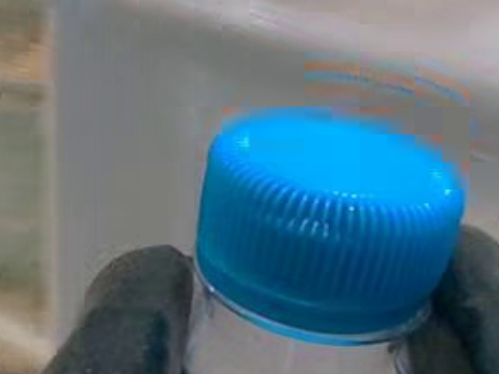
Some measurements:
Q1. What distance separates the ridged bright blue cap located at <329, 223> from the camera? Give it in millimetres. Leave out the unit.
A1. 68

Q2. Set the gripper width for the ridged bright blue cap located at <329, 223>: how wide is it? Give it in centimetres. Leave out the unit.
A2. 2.8

